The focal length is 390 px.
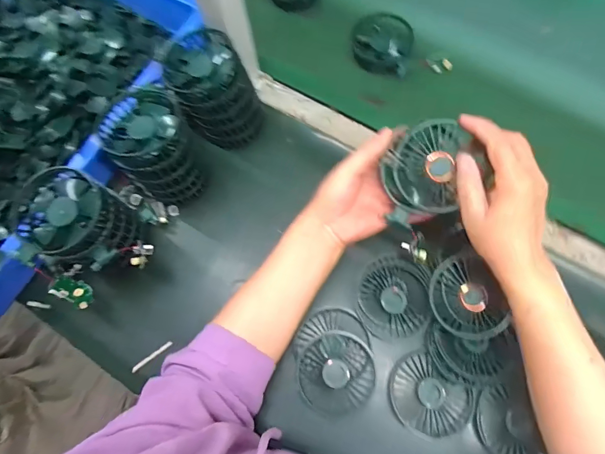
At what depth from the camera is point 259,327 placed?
15.45 inches

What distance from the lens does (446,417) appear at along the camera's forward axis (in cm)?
42.0

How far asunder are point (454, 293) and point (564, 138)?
14.46 inches

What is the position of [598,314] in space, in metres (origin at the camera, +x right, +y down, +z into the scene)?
(0.346, 0.102, 0.459)

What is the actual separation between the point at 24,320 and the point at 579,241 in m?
1.042

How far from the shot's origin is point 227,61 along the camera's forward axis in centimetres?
46.0

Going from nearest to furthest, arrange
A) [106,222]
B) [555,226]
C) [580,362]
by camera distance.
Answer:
[580,362] → [106,222] → [555,226]

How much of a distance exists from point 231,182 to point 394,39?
1.031ft

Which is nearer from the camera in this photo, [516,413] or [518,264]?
[518,264]

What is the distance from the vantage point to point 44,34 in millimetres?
528

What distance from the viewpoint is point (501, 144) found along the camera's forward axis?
0.339m

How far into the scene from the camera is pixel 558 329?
33.2 cm

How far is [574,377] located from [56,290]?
1.604 ft

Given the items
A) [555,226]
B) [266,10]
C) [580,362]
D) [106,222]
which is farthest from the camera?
[266,10]

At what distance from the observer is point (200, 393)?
33.7 cm

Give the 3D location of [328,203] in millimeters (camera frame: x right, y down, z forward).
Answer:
(26, -24, 396)

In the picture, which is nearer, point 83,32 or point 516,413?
point 516,413

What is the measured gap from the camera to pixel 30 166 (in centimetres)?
48.6

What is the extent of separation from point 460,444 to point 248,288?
0.917 feet

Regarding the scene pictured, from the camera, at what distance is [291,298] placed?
40.0 centimetres

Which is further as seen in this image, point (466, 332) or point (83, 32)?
point (83, 32)

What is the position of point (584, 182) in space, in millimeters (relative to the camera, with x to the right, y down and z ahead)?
(429, -68, 597)

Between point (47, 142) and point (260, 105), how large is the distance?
255mm
